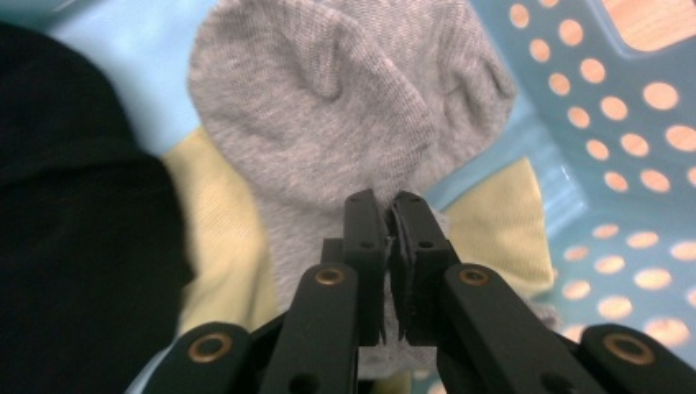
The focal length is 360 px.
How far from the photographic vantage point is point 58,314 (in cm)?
12.0

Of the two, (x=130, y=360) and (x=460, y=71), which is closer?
(x=460, y=71)

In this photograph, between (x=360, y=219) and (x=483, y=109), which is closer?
(x=360, y=219)

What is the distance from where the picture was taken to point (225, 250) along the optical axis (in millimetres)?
138

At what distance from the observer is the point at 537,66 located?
0.140 m

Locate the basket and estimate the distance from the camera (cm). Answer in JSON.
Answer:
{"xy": [616, 105], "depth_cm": 12.1}

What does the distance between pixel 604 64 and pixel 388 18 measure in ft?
0.238

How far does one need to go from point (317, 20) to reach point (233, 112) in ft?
0.111

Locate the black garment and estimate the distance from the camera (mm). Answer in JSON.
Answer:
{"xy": [74, 222], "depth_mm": 112}

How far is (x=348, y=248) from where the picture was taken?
3.09 inches

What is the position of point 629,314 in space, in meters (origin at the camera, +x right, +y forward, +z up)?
(0.082, 0.103, -0.034)

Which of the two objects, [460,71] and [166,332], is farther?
[166,332]

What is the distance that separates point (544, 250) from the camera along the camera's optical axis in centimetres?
12.6

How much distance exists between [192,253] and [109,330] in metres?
0.038

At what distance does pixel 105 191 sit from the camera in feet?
0.378

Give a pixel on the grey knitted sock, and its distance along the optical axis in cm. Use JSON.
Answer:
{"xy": [345, 123], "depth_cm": 10.8}

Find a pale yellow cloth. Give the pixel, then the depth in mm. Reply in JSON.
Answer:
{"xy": [222, 238], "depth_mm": 138}

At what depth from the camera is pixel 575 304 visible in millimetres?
118

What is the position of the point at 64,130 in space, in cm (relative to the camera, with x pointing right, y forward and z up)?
(-9.6, 12.0, 2.3)

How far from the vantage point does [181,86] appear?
0.464 ft
